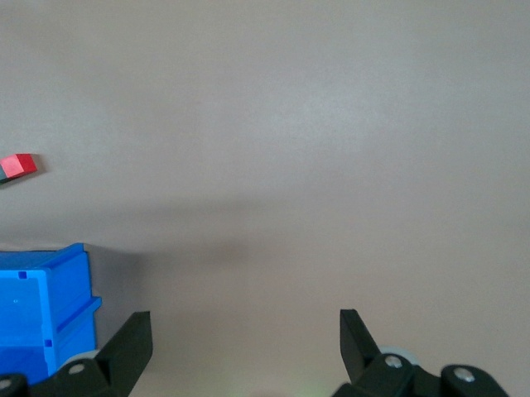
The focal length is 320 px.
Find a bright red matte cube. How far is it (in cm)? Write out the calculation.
Position in the image: (17, 165)
Edges: (14, 155), (21, 176)
Span in pixels = sqrt((21 - 14)^2 + (176 - 155)^2) = 22 px
Actual span: about 4.0 cm
Distance = focal length * actual span / span in pixels = 320 * 4.0 / 22 = 58.2 cm
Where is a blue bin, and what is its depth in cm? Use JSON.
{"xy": [48, 305], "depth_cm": 50.1}
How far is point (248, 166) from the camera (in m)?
0.612
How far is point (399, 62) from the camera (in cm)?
57.7
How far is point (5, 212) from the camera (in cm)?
63.7
